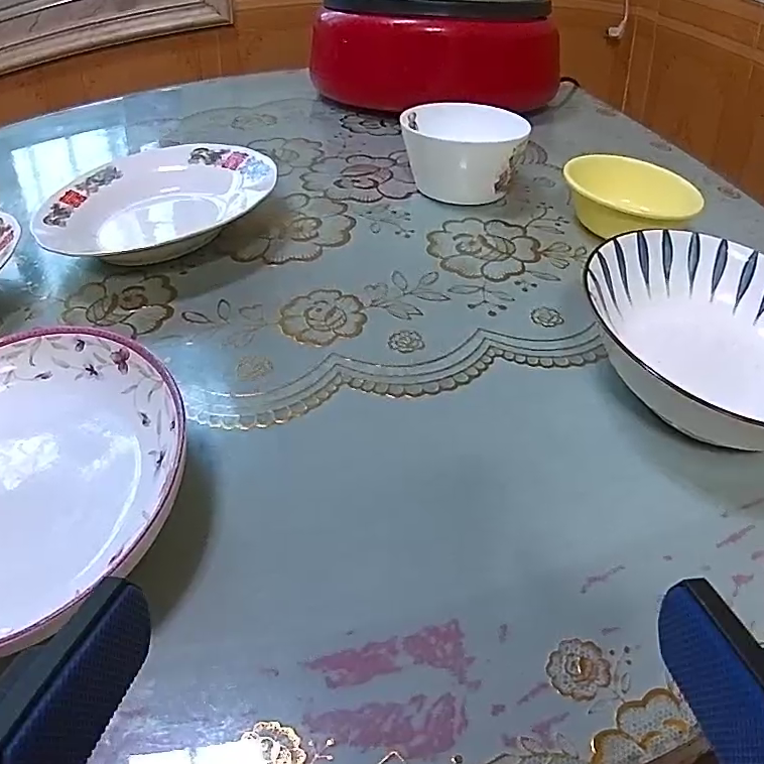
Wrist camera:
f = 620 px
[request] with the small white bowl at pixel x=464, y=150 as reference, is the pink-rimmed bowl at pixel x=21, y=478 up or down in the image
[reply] Down.
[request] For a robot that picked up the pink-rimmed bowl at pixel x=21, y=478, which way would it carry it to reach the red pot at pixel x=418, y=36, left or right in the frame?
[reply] Right.
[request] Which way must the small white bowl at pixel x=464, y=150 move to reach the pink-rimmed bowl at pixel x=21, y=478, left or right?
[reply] Left.
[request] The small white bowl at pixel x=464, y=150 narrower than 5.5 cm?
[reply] Nope.
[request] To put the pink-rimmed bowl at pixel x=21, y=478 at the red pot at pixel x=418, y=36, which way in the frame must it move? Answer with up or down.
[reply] Up.
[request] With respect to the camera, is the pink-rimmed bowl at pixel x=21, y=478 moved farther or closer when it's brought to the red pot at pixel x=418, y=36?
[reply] Farther.
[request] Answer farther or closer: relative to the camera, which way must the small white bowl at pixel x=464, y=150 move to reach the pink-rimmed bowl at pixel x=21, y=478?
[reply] Closer.
